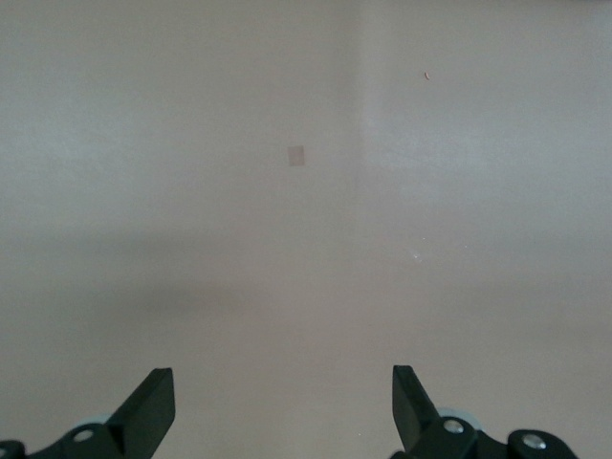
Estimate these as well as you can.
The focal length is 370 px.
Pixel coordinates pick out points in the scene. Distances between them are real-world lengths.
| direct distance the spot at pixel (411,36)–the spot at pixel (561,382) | 62.3 centimetres |
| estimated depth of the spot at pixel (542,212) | 59.1 centimetres |
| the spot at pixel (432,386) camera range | 62.1 centimetres |
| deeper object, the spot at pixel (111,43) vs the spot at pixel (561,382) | The spot at pixel (561,382) |
